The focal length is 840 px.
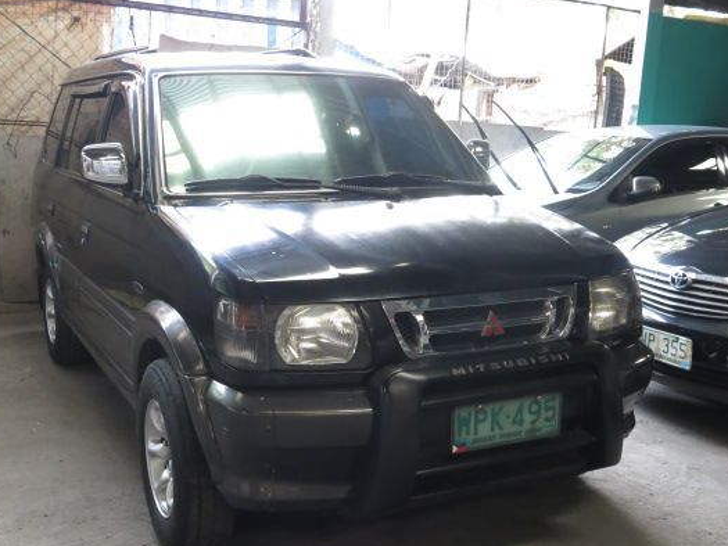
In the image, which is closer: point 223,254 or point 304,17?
point 223,254

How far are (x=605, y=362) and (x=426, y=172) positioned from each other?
1254 millimetres

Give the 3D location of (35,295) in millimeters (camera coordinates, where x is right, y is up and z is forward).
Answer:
(-2567, -179, 6519)

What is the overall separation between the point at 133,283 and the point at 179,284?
0.53m

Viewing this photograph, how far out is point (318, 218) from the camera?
9.82ft

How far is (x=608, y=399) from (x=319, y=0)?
5160 millimetres

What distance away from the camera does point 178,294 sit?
2.82 meters

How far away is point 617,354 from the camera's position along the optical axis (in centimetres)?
299

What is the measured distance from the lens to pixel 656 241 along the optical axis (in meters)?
4.70

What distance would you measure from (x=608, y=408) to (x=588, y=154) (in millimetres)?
4210

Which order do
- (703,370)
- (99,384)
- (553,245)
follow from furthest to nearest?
1. (99,384)
2. (703,370)
3. (553,245)

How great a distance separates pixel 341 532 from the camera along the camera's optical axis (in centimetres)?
314

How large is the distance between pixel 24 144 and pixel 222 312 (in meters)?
4.46

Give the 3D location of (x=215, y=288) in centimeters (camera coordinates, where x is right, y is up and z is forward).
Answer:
(-46, -5, 258)

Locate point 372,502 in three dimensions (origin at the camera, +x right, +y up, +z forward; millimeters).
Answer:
(24, -683, 2516)

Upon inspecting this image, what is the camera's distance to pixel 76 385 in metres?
4.85

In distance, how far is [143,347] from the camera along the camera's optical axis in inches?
122

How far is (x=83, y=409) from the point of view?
446cm

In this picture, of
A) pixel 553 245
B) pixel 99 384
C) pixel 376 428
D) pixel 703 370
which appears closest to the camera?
pixel 376 428

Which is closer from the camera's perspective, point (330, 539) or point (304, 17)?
point (330, 539)

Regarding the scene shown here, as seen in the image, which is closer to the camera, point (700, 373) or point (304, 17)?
point (700, 373)

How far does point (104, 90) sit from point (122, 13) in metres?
2.87

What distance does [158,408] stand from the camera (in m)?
2.93
